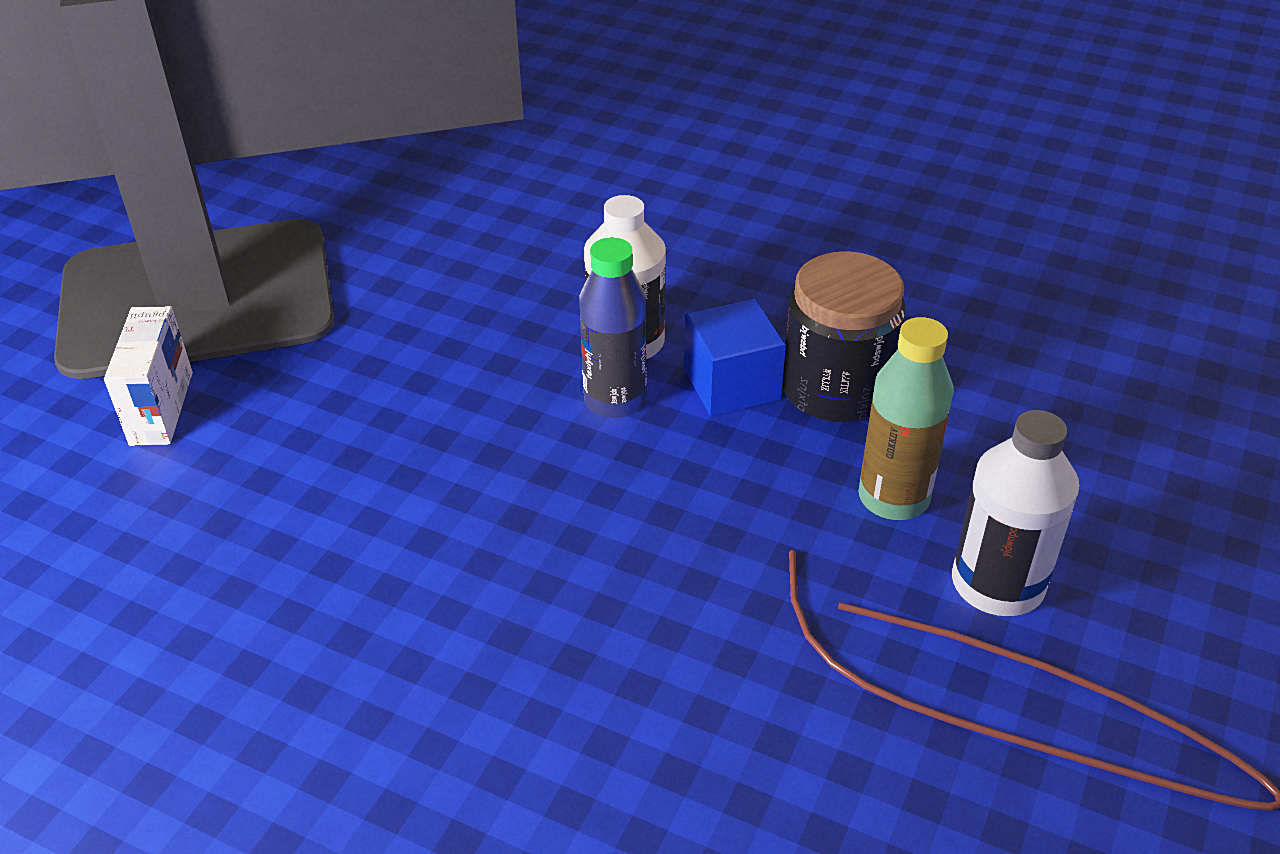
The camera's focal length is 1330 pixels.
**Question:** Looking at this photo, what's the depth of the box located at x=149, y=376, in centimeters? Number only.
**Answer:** 95.6

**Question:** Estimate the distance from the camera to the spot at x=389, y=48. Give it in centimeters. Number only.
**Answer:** 101.3

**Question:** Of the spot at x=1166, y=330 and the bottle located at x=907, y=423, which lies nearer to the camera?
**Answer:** bottle located at x=907, y=423

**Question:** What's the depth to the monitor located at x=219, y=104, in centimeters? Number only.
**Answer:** 101.0

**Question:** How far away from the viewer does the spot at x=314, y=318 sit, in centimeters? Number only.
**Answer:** 109.0

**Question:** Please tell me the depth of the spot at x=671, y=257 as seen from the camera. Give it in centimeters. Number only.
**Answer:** 116.4

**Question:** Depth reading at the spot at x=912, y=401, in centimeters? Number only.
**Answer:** 86.4

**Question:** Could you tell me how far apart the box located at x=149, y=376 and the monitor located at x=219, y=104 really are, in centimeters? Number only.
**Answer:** 21.7

